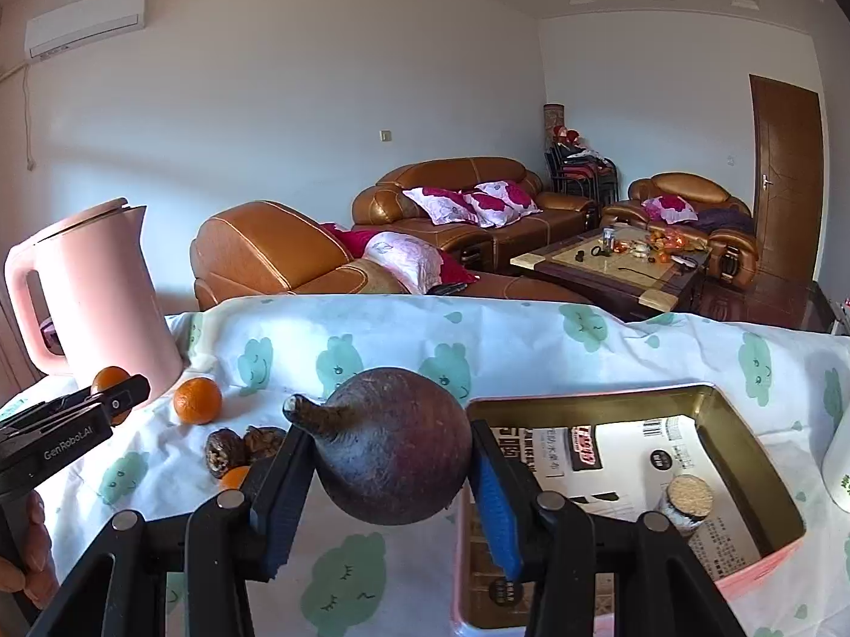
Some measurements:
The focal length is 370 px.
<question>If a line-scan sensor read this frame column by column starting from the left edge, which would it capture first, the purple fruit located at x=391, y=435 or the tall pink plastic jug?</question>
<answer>the tall pink plastic jug</answer>
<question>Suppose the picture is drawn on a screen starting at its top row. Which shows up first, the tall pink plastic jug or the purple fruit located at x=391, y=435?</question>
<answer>the tall pink plastic jug</answer>
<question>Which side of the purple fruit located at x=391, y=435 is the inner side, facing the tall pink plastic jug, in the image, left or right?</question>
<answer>left</answer>
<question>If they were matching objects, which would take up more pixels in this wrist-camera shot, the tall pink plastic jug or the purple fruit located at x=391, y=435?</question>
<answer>the purple fruit</answer>
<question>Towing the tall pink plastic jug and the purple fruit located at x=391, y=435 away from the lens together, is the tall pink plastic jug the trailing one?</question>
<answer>no</answer>
